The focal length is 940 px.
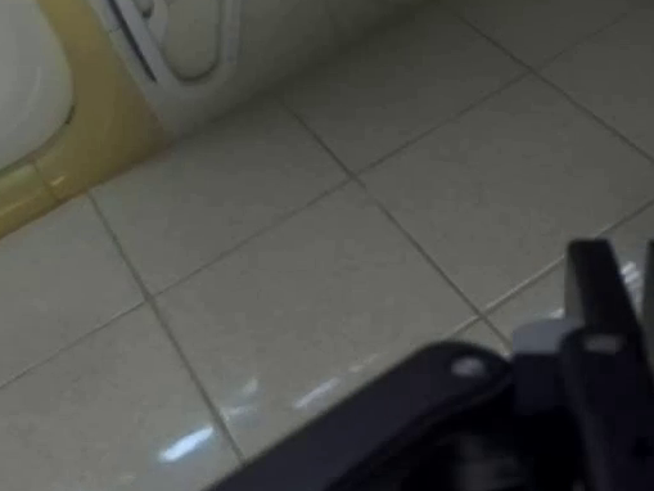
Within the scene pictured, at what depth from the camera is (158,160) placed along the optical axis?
513 mm

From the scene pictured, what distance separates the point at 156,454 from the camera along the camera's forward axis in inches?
15.33

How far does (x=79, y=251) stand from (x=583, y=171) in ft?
0.811

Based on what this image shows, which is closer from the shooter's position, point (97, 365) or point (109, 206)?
point (97, 365)

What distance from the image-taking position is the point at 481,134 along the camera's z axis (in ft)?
1.495

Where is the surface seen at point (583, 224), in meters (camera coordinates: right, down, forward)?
(0.112, -0.009, 0.401)

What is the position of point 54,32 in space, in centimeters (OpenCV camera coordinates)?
(-12.8, -10.2, 46.8)

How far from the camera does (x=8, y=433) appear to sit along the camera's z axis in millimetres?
419

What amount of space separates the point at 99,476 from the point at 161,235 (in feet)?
0.416

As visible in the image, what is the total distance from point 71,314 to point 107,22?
0.459 feet

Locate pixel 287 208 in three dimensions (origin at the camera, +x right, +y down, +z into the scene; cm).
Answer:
(-1.8, -1.8, 46.0)

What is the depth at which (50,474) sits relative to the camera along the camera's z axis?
1.306 feet

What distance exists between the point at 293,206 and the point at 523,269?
123mm

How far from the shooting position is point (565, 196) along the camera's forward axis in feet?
1.357

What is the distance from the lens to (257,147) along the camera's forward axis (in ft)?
1.634

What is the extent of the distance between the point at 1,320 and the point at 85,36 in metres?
0.140

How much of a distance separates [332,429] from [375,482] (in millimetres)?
11

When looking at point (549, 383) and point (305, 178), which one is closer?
point (549, 383)

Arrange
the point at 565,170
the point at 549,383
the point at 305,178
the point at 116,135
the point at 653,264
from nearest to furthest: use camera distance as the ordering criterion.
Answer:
1. the point at 549,383
2. the point at 653,264
3. the point at 565,170
4. the point at 305,178
5. the point at 116,135

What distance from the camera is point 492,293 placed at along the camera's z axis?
391 millimetres

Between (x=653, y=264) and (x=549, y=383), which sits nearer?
(x=549, y=383)

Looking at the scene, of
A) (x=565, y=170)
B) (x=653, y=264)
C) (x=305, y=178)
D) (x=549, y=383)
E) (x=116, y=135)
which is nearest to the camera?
(x=549, y=383)

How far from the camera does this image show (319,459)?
10.4 centimetres
